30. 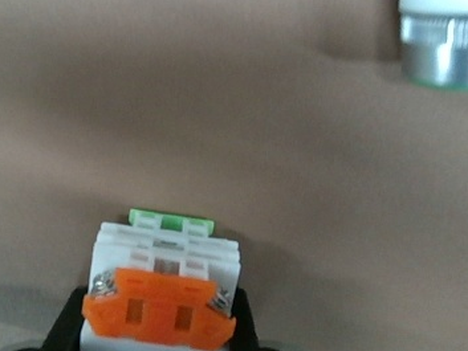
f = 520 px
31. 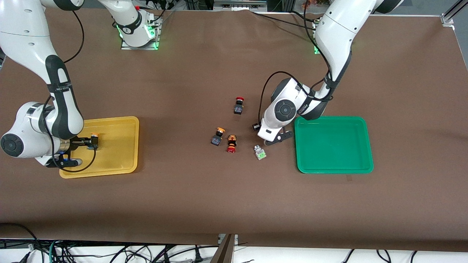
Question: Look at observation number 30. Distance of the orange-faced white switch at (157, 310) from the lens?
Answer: Around 12.1 cm.

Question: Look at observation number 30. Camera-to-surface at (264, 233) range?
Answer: Estimated at 15.0 cm.

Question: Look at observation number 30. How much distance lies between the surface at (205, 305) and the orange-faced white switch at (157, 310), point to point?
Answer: My estimate is 1.1 cm.

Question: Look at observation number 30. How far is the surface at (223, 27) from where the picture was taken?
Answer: I'd say 12.4 cm.

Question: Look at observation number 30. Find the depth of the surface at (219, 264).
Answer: Close to 13.2 cm.

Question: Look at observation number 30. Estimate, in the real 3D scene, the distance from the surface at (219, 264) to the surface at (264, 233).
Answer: 2.3 cm

